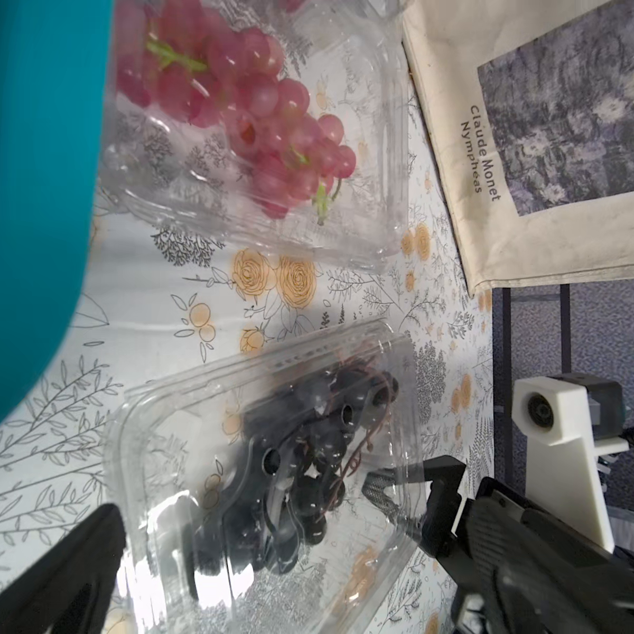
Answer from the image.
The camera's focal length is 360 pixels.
Measured against the claw, the container located at (246, 445) lies left.
The forward distance from the fingertips along the gripper's axis to the container located at (246, 445) is 8.7 centimeters.
